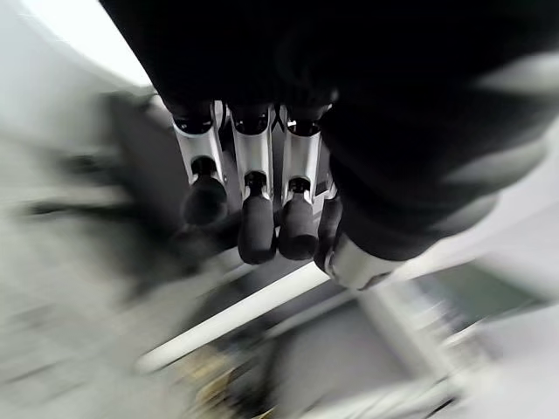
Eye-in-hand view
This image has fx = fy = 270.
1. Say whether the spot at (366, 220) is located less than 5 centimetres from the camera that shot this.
No
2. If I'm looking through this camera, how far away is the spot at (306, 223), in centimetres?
12.8 centimetres
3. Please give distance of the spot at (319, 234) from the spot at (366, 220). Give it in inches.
2.6 inches
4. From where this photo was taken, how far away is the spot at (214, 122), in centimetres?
12.1 centimetres
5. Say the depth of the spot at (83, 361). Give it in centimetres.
65.5 centimetres
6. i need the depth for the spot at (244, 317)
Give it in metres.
0.645 metres
